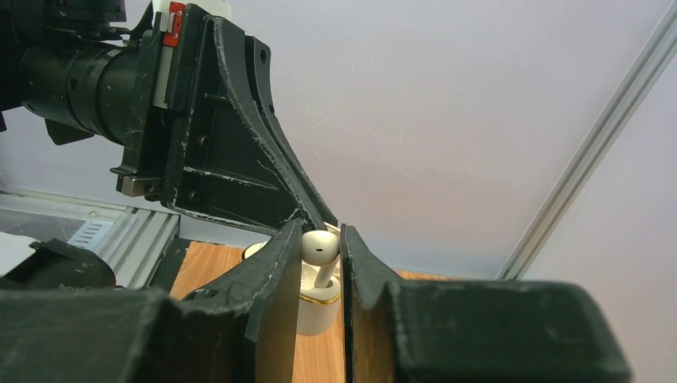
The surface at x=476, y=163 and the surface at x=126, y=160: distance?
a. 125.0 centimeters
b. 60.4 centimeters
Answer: b
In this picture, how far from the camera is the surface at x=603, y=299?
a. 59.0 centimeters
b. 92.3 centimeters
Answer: a
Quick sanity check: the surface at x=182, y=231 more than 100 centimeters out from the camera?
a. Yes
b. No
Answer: b
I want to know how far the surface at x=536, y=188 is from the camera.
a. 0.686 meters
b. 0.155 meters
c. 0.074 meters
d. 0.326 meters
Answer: a
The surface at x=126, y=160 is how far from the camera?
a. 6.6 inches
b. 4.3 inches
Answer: a
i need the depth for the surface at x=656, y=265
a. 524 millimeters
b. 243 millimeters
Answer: a
